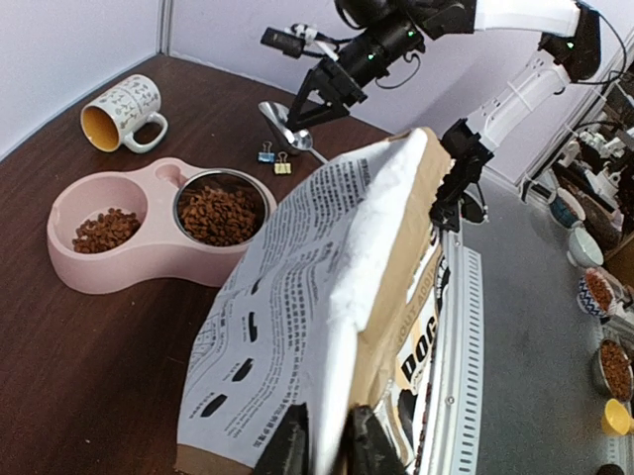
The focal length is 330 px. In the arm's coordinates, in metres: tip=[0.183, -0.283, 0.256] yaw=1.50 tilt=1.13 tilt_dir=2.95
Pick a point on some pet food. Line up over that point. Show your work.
Pet food: pixel (100, 235)
Spot straight below the gripper: (329, 420)
Error right in the picture ≈ -0.234 m
Error up in the picture ≈ 0.212 m
Picture right, in the arm's axes = (cos(yaw), sin(yaw)) = (cos(1.50), sin(1.50)) = (0.071, 0.997)
Picture up, in the arm's axes = (-sin(yaw), cos(yaw)) = (-0.997, 0.071)
Move = error right × picture right + error up × picture up = -0.234 × (0.071, 0.997) + 0.212 × (-0.997, 0.071) = (-0.228, -0.218) m
Target = tip + move = (0.183, -0.283) + (-0.228, -0.218) = (-0.045, -0.501) m
Length of the move = √((-0.228)² + (-0.218)²) = 0.315 m
Already lined up (within 0.02 m)? 0.315 ≥ 0.02, so no
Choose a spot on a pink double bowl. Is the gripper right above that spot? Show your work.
Pink double bowl: pixel (161, 251)
Spot straight below the gripper: (329, 420)
Error right in the picture ≈ -0.138 m
Error up in the picture ≈ 0.190 m
Picture right, in the arm's axes = (cos(yaw), sin(yaw)) = (cos(1.50), sin(1.50)) = (0.071, 0.997)
Picture up, in the arm's axes = (-sin(yaw), cos(yaw)) = (-0.997, 0.071)
Move = error right × picture right + error up × picture up = -0.138 × (0.071, 0.997) + 0.190 × (-0.997, 0.071) = (-0.199, -0.124) m
Target = tip + move = (0.183, -0.283) + (-0.199, -0.124) = (-0.016, -0.407) m
Length of the move = √((-0.199)² + (-0.124)²) = 0.234 m
Lined up (within 0.02 m)? 0.234 ≥ 0.02, so no
